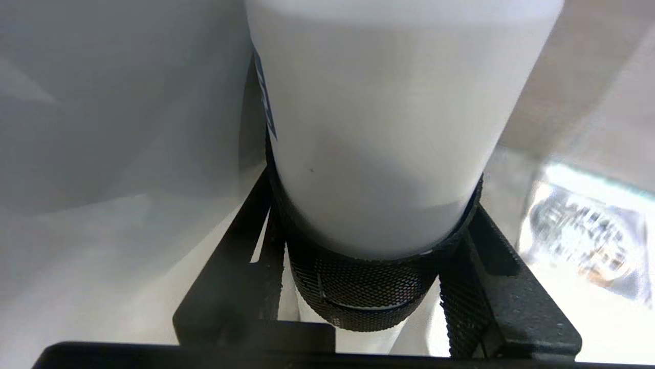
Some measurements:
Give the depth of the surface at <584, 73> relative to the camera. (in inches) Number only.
11.8
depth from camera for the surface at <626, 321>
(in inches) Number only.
9.6
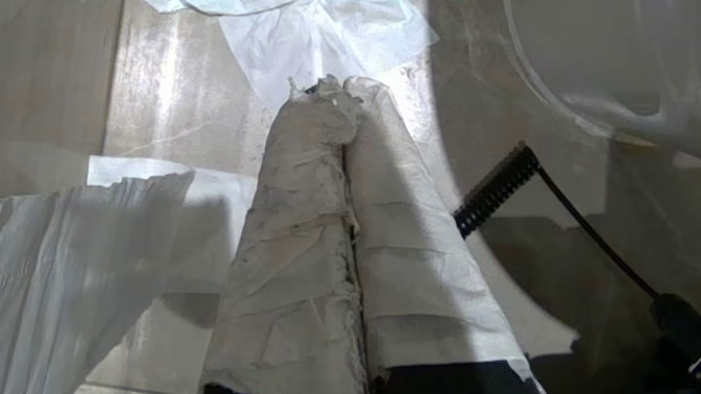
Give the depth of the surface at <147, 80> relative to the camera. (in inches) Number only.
22.9
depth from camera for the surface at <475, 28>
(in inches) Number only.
23.9
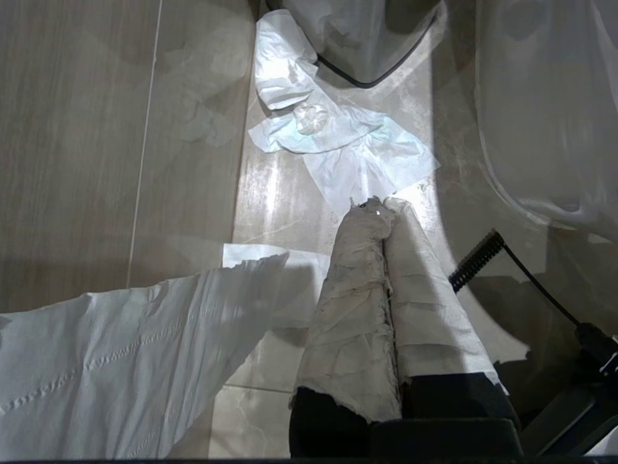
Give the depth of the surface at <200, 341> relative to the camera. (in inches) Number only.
9.0
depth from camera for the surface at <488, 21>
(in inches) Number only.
21.5
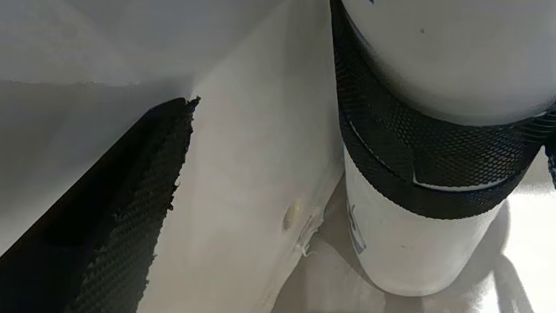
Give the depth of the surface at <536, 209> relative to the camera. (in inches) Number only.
9.3
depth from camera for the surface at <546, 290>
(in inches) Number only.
8.6
